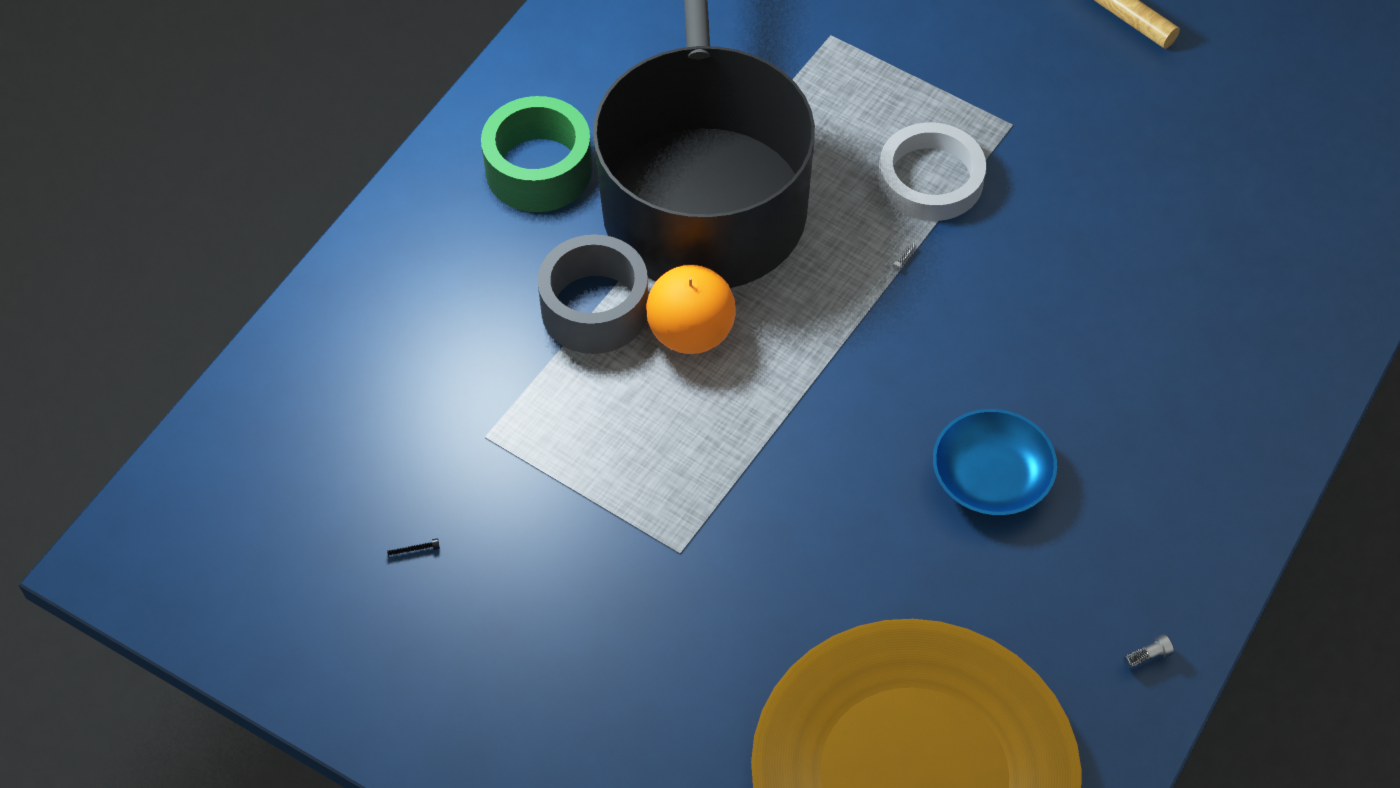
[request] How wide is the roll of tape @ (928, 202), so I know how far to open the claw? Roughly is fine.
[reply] 0.1 m
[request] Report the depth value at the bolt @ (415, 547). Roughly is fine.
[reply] 1.8 m
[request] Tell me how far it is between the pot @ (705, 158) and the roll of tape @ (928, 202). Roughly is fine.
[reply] 0.2 m
